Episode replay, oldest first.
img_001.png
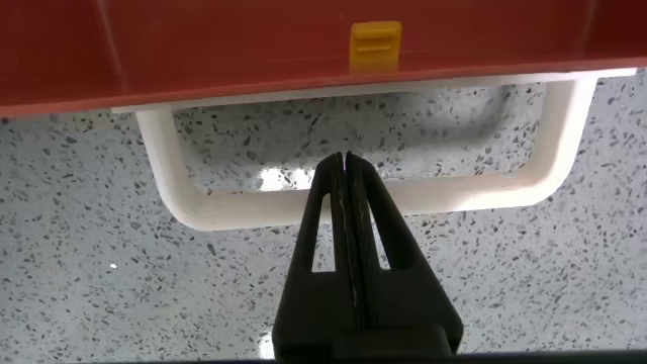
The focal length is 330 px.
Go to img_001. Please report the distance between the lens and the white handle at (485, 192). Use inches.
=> around 5 inches
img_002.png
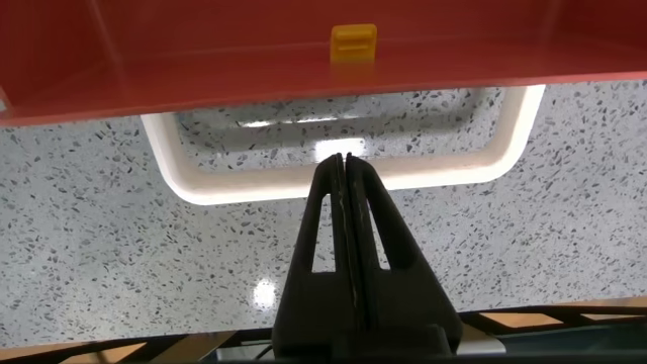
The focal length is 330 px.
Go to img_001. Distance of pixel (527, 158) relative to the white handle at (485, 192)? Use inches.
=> around 2 inches
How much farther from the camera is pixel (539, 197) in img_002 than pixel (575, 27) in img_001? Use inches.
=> 3 inches
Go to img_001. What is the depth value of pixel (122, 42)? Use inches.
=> around 5 inches
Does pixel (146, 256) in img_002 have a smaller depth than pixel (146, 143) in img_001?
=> no
